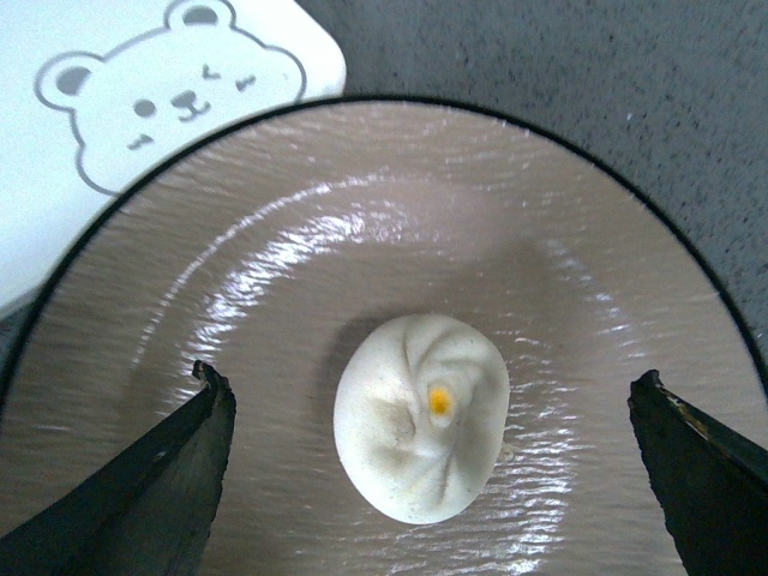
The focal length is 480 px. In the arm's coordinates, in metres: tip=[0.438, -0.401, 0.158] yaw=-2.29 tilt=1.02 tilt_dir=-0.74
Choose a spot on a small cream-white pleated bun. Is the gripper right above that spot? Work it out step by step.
Small cream-white pleated bun: at (423, 420)
Spot straight below the gripper: (411, 425)
Error right in the picture: about 0.003 m
Error up in the picture: about 0.001 m
Picture right, in the arm's axes = (cos(yaw), sin(yaw)) = (cos(-2.29), sin(-2.29)) = (-0.659, -0.752)
Picture up, in the arm's axes = (-sin(yaw), cos(yaw)) = (0.752, -0.659)
Move = error right * picture right + error up * picture up = 0.003 * (-0.659, -0.752) + 0.001 * (0.752, -0.659) = (-0.001, -0.003) m
Target = tip + move = (0.438, -0.401) + (-0.001, -0.003) = (0.437, -0.404) m
Length of the move = sqrt((-0.001)^2 + (-0.003)^2) = 0.003 m
Lined up (within 0.02 m)? 0.003 < 0.02, so yes
